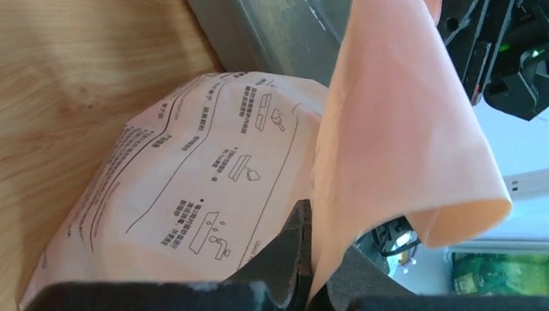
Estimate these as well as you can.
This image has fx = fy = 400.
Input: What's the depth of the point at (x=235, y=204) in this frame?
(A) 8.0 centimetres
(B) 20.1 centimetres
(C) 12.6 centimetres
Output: (B)
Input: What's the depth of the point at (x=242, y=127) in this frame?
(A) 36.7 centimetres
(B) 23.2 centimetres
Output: (B)
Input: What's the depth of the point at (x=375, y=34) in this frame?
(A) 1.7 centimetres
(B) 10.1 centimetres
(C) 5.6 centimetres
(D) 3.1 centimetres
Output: (B)
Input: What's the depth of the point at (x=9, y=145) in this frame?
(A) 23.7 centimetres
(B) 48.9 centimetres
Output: (A)
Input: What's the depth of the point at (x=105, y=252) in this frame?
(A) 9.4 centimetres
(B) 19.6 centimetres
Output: (B)
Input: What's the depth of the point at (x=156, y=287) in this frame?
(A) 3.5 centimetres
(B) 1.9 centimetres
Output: (A)
